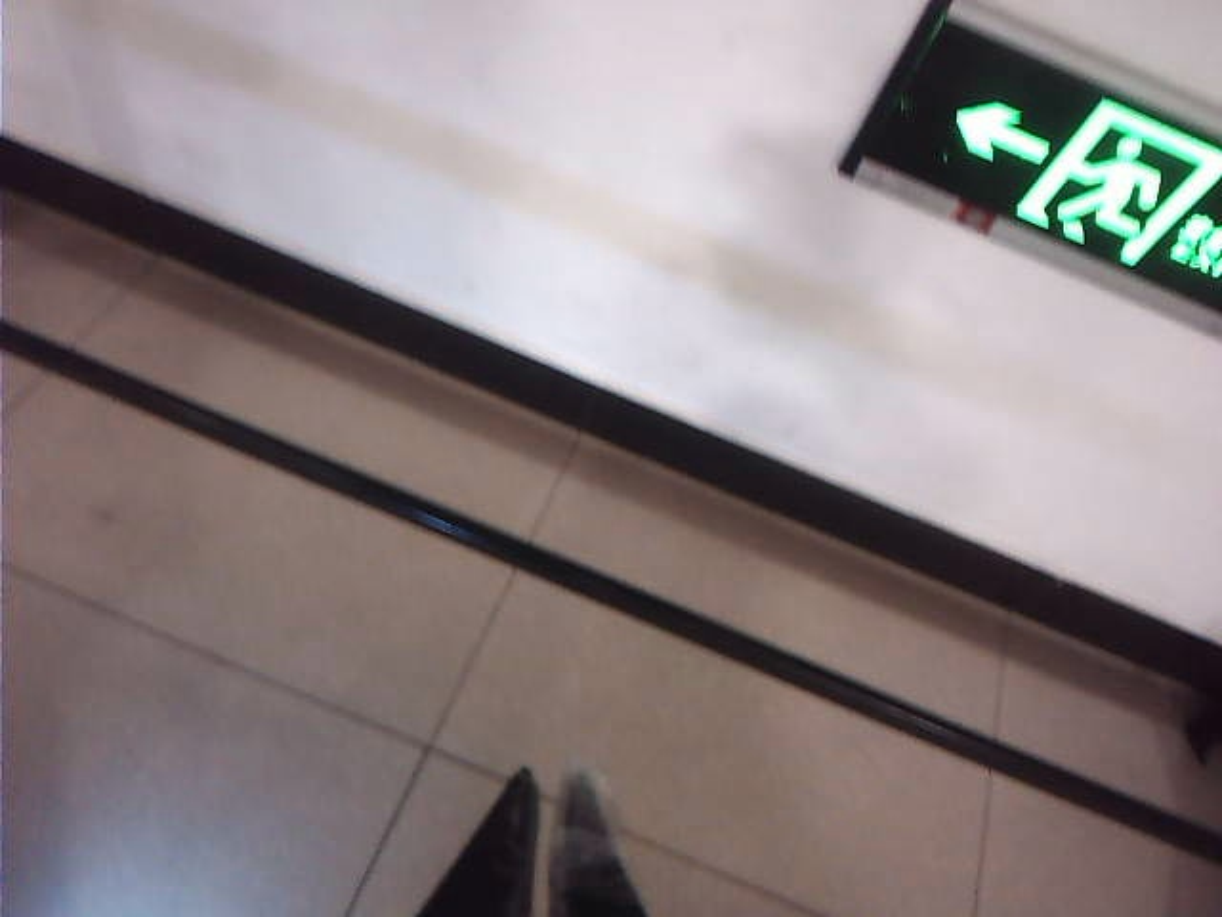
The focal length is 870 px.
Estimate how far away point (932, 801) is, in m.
1.017
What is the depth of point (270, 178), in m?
0.990
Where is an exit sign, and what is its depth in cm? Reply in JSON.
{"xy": [1045, 148], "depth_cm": 65.8}
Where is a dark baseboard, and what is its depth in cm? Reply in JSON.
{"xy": [812, 501], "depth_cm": 113.5}
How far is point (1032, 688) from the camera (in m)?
1.142
